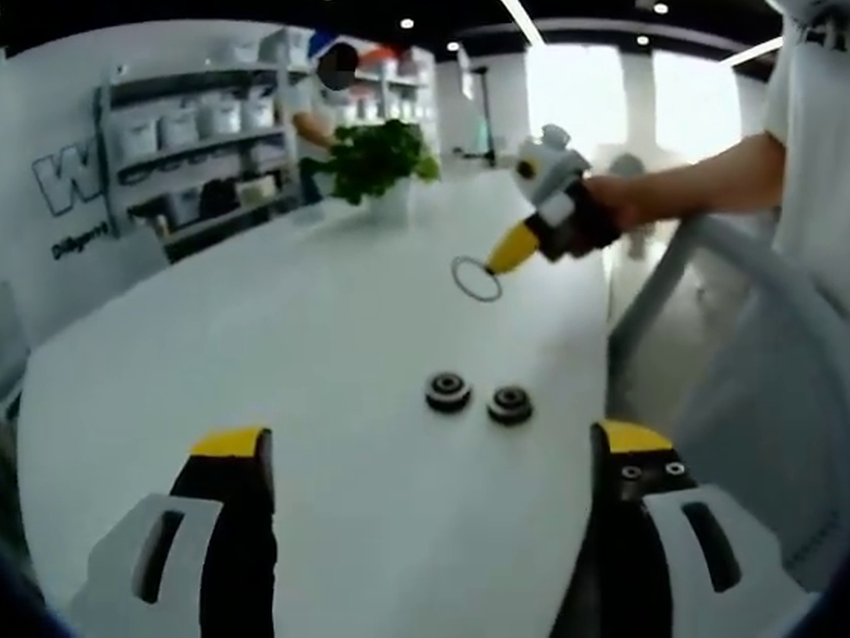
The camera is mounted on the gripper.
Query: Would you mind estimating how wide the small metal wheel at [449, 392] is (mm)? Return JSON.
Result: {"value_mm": 42}
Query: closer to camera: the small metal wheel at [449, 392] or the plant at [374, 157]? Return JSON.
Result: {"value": "small metal wheel"}
